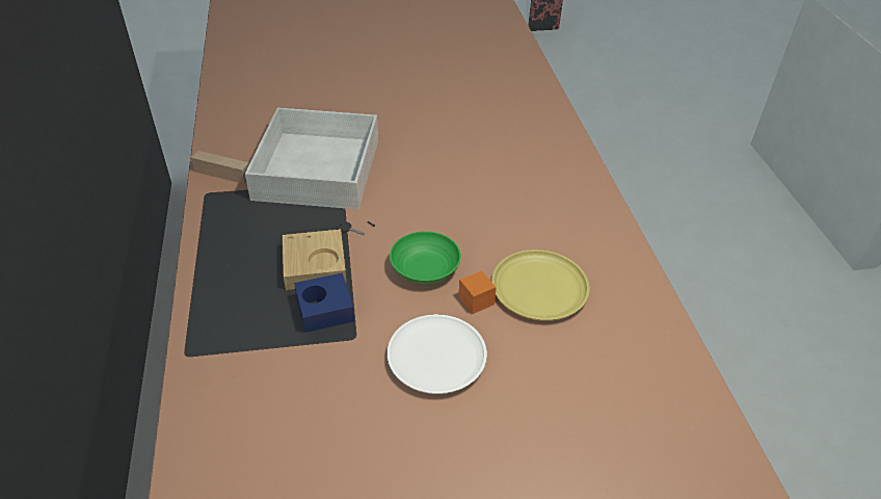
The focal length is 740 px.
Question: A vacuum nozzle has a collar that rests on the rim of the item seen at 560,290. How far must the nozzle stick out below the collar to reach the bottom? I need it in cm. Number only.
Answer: 1.1

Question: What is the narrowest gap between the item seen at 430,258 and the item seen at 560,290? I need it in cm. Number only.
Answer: 5.7

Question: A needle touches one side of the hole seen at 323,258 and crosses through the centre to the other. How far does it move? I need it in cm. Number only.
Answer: 4.9

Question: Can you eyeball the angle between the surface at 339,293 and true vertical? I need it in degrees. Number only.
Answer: 90

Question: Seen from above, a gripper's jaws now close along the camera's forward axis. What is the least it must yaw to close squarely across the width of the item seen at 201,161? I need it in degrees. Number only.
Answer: 19

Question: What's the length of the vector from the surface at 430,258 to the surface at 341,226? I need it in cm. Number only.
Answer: 17.8

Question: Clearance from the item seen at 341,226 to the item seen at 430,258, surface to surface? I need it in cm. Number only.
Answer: 8.0

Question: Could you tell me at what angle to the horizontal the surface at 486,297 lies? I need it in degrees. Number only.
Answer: 89

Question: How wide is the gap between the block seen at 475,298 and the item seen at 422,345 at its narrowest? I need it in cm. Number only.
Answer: 3.2

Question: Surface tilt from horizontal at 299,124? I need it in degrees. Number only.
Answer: 90

